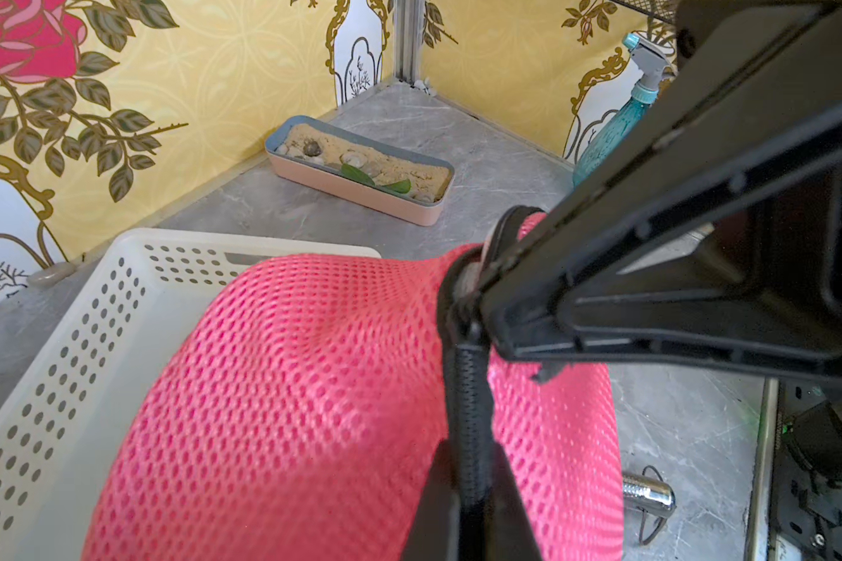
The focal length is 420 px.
How far is the perforated basket at column 49, row 382 beyond where the jaws currently end, along the gripper axis (cm)? Round it.
Answer: Around 19 centimetres forward.
Please say whether the perforated basket at column 49, row 382 lies to the right of the robot's hand. (yes/no)
Answer: no
